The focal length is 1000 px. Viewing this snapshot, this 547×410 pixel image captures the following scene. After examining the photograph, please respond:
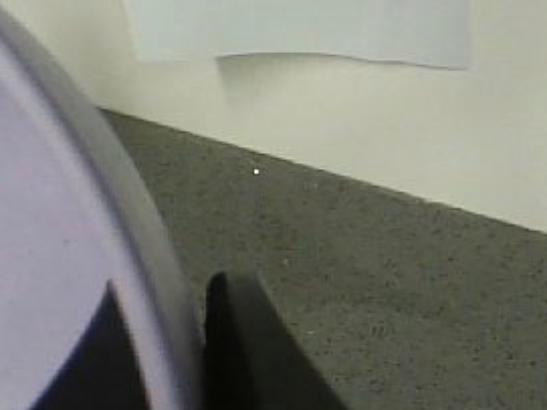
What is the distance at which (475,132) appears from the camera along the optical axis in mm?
609

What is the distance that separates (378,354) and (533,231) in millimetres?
133

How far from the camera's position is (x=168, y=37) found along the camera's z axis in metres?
0.614

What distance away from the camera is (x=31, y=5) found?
769mm

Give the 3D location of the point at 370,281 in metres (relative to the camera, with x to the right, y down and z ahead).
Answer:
(0.059, 0.046, 0.626)

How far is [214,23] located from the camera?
1.978 feet

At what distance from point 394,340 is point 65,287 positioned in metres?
0.463

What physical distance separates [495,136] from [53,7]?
1.170 feet

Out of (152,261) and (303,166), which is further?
(303,166)

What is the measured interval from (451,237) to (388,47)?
0.132m

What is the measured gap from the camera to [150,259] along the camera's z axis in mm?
100

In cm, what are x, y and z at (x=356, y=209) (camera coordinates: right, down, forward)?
(5.5, 0.2, 67.5)

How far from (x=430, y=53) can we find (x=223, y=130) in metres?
0.209

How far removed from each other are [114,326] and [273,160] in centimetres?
62.7

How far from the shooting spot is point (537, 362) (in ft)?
1.856

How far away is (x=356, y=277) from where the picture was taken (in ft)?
2.067

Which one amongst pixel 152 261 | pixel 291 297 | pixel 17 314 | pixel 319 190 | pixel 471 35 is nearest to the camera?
pixel 152 261

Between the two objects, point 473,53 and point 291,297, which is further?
point 291,297

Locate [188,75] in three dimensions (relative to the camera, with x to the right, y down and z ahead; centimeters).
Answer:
(-6.2, -9.5, 72.2)

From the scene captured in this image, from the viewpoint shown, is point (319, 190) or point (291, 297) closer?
point (291, 297)

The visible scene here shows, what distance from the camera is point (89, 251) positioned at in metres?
0.138

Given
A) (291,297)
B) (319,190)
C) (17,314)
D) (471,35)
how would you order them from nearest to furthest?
(17,314) → (471,35) → (291,297) → (319,190)

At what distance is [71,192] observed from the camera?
135 mm
